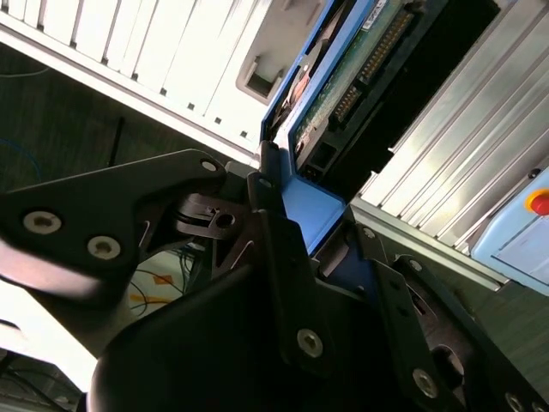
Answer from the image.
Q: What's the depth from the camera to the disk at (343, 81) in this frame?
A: 12.8 cm.
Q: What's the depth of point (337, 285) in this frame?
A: 11.6 cm.
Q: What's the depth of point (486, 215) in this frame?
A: 53.7 cm.
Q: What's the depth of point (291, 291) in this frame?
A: 7.6 cm.
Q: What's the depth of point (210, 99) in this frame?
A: 45.2 cm.
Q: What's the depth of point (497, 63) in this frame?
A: 42.3 cm.
